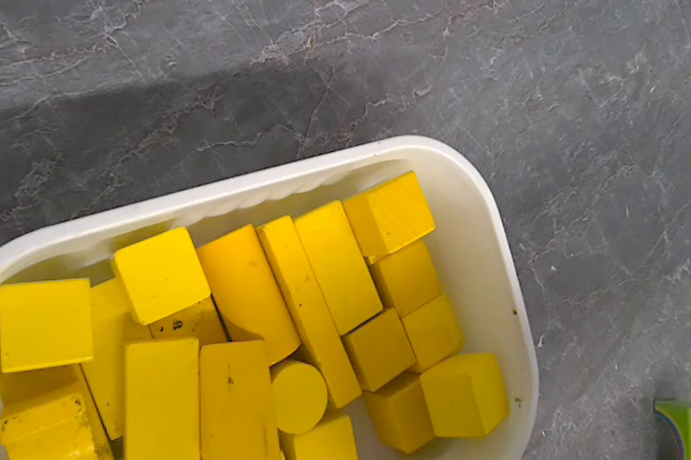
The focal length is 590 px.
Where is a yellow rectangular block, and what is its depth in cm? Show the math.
Position in the image: (160, 365)
Edges: (126, 422), (199, 420)
Size in the image = sqrt((199 - 126)^2 + (422 - 420)^2) = 73 px
True size: about 2.9 cm
Distance = focal length * true size / size in the image = 590 * 2.9 / 73 = 23.4 cm
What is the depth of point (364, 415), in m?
0.32
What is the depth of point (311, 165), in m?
0.25
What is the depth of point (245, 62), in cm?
30.8
